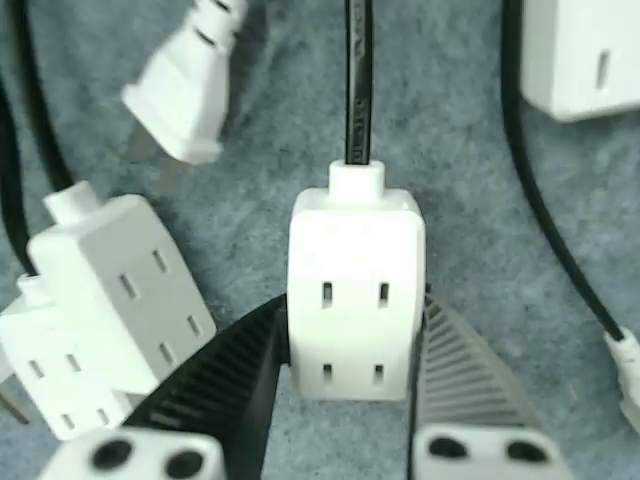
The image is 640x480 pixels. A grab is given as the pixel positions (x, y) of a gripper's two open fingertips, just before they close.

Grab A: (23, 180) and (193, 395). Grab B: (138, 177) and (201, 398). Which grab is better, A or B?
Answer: A

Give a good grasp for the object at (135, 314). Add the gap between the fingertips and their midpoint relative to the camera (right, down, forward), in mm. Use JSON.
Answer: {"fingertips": [[14, 149], [184, 420]], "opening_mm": 86, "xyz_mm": [-56, 16, 120]}

